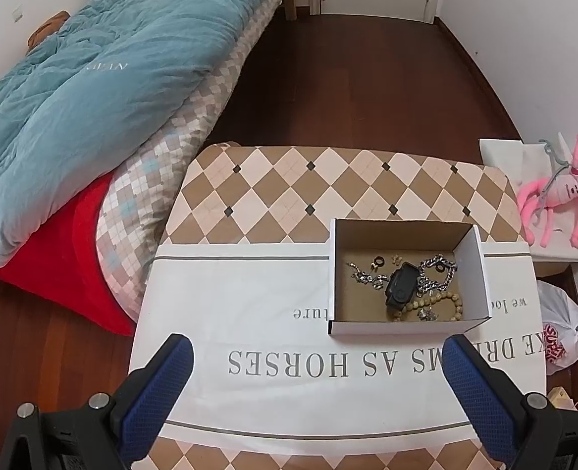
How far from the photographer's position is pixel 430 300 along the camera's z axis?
1.139 ft

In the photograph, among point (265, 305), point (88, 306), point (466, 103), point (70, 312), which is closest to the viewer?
point (265, 305)

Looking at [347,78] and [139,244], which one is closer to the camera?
[139,244]

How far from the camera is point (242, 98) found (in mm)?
1327

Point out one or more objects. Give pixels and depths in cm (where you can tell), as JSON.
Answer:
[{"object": "tan bead bracelet", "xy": [442, 304]}, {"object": "blue quilt", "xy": [105, 79], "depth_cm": 41.6}, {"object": "table", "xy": [308, 188], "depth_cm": 45.8}, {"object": "black smartwatch", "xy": [399, 290], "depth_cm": 31.1}, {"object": "open cardboard box", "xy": [479, 275], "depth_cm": 29.9}, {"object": "silver chain", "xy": [438, 270]}]

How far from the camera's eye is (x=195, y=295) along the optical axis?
39.1 cm

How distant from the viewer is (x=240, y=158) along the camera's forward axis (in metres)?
0.50

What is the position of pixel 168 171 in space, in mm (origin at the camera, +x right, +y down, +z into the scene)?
(-221, -117, 517)

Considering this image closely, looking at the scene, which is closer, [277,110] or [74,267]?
[74,267]

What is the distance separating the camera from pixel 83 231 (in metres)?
0.41

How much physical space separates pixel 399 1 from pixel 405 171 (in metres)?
2.11

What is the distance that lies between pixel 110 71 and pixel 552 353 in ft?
3.78

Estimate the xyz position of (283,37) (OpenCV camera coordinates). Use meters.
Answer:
(-0.064, -1.259, 1.651)

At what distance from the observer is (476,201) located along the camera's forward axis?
41.9 cm

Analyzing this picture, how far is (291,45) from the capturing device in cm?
158.4

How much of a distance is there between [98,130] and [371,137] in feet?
3.24

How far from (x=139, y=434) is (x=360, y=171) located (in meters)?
0.46

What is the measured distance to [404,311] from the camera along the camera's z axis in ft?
1.13
